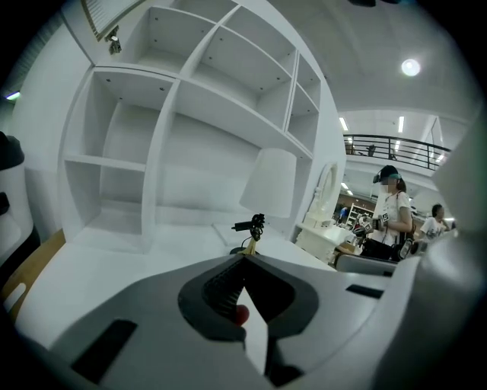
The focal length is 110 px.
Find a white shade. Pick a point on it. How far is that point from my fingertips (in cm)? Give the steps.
Where the fingertips would meet: at (251, 248), depth ≈ 11.0 cm
White shade: at (269, 189), depth ≈ 27.5 cm
Ahead = object depth - fingertip depth = 27.5 - 11.0 = 16.5 cm
Right of the fingertips ≈ 5.6 cm
Down from the fingertips ≈ -7.0 cm
Distance = √(ahead² + right² + down²) = √(16.5² + 5.6² + (-7.0)²) = 18.8 cm
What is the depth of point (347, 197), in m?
4.862
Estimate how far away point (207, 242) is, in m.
0.437
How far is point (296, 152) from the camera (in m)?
0.566
